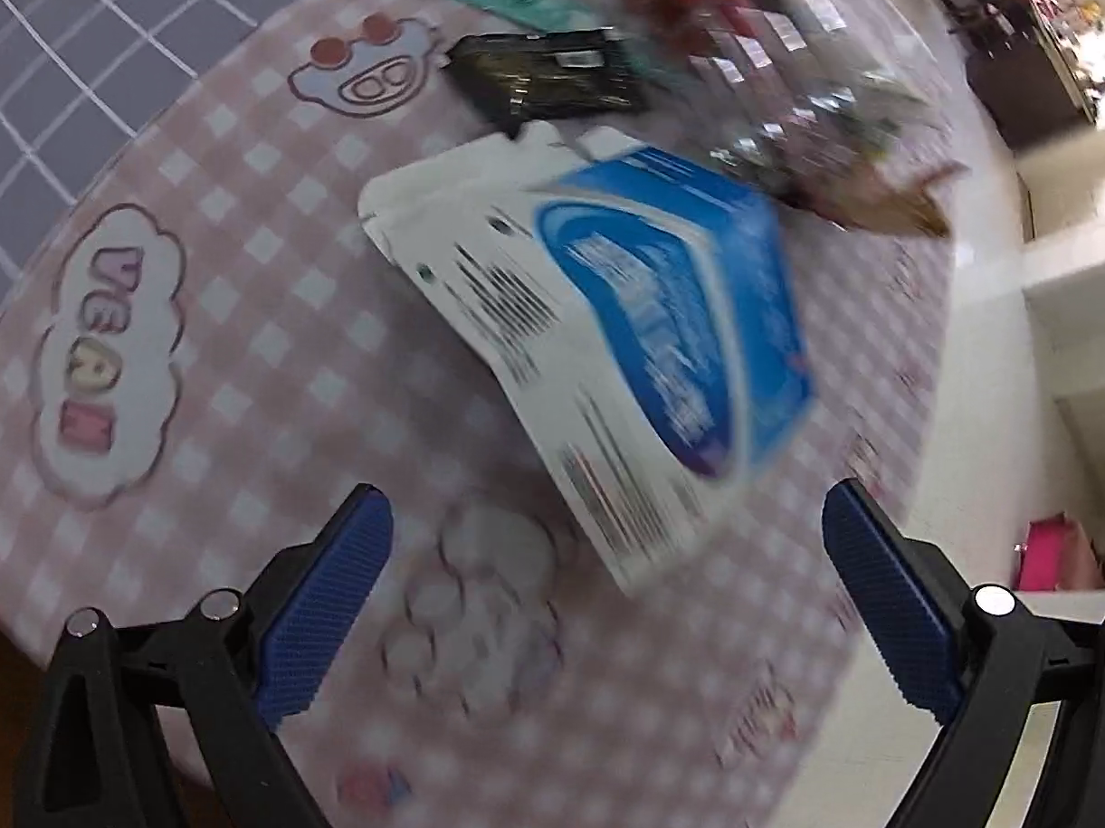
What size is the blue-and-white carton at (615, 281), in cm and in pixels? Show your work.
True size ~ 16.5 cm
Edge pixels: (515, 142), (755, 476)
Size in the image = sqrt((755 - 515)**2 + (476 - 142)**2) = 411 px
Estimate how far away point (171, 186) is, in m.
0.146
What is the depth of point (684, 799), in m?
0.186
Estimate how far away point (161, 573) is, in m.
0.121
